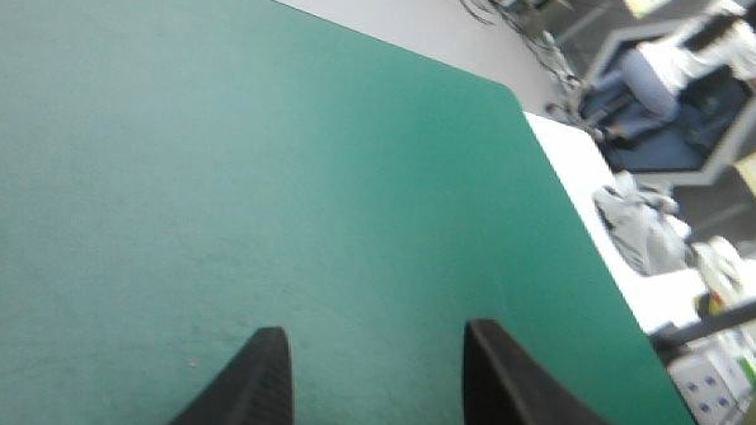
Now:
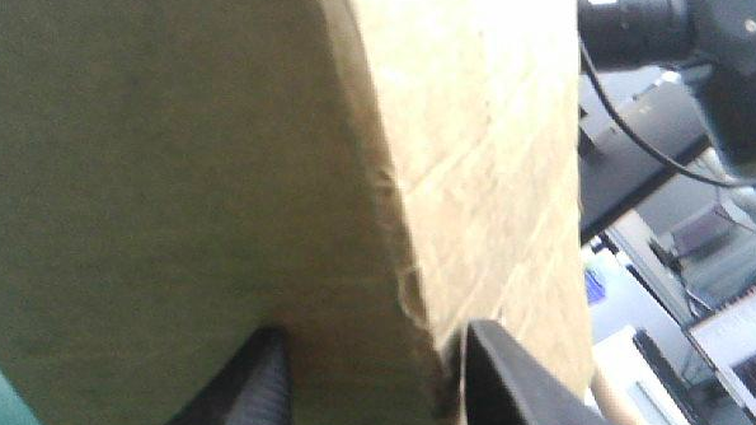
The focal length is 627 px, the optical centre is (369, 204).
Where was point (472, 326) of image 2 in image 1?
on the gripper
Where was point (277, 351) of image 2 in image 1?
on the gripper
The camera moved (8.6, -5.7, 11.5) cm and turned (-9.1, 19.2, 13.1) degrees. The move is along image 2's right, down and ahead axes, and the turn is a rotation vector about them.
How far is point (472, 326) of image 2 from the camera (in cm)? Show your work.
Same point in image 1: it moves with the camera, so can't triangulate
Estimated depth ≈ 11.3 cm
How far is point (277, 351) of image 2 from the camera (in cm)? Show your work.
Same point in image 1: it moves with the camera, so can't triangulate
Estimated depth ≈ 10.5 cm
